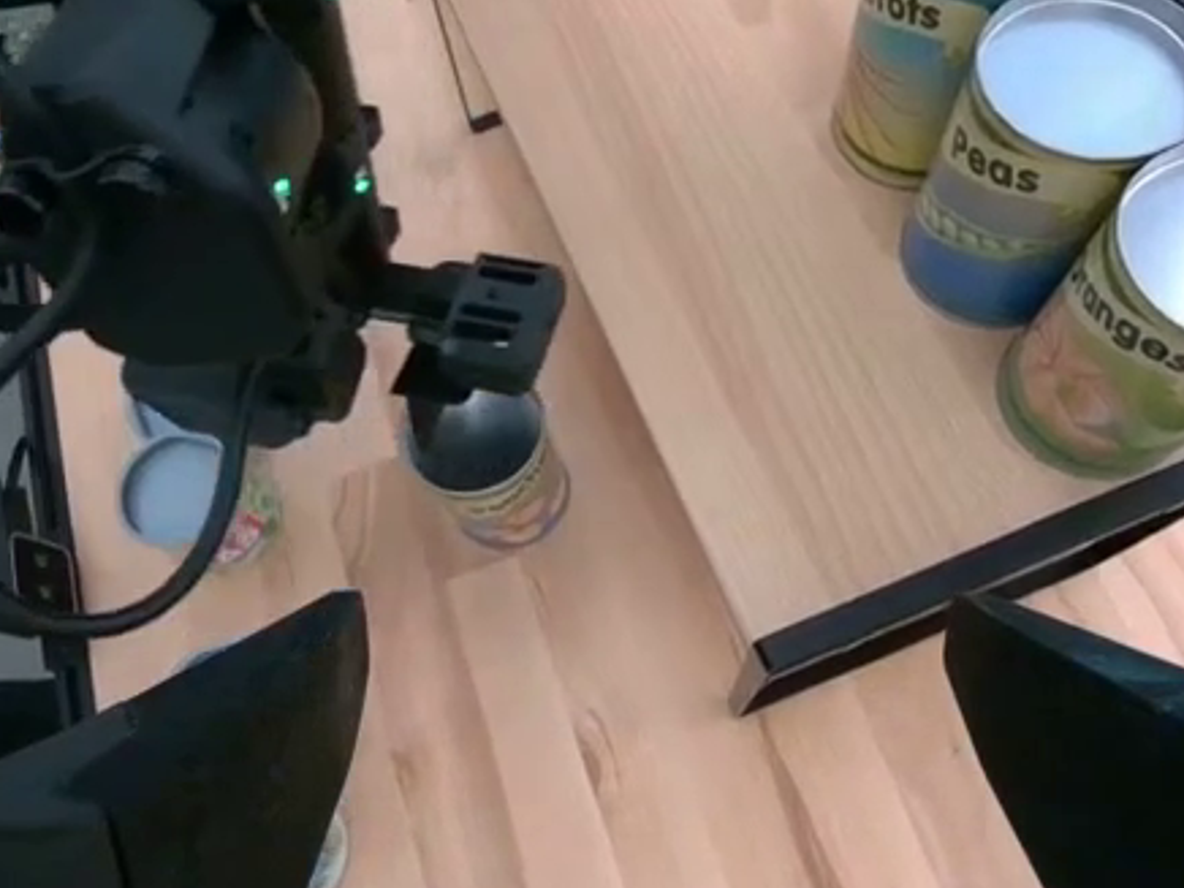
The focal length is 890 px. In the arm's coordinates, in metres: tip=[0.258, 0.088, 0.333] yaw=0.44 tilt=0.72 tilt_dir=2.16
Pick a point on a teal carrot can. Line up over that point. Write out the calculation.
Teal carrot can: at (894, 77)
Going straight down, the gripper lands at: (696, 756)
Gap right in the picture ≈ 0.081 m
Gap up in the picture ≈ 0.225 m
Picture right, in the arm's axes = (cos(yaw), sin(yaw)) = (cos(0.44), sin(0.44)) = (0.905, 0.426)
Picture up, in the arm's axes = (-sin(yaw), cos(yaw)) = (-0.426, 0.905)
Move = gap right × picture right + gap up × picture up = 0.081 × (0.905, 0.426) + 0.225 × (-0.426, 0.905) = (-0.023, 0.238) m
Goal = tip + move = (0.258, 0.088) + (-0.023, 0.238) = (0.235, 0.326) m
Length of the move = √((-0.023)² + 0.238²) = 0.239 m
Lined up before the move (within 0.02 m)? 0.239 ≥ 0.02, so no
